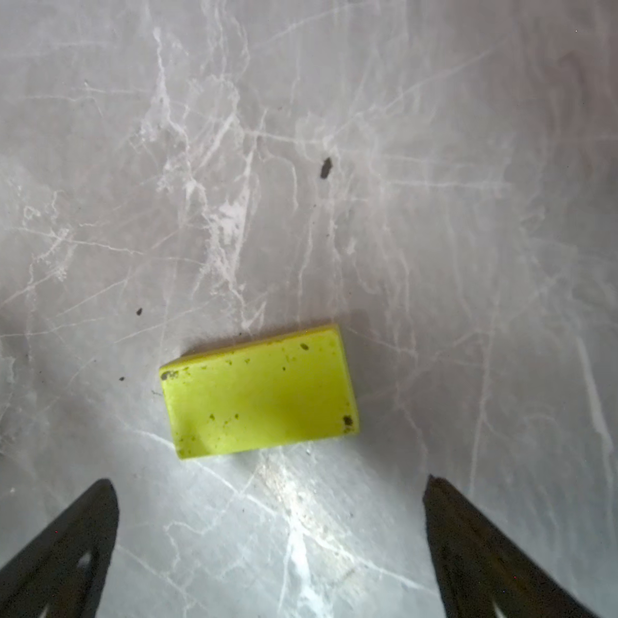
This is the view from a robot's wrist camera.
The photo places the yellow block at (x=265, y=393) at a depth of 4.2in.
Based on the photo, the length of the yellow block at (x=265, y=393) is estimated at 2.3in.
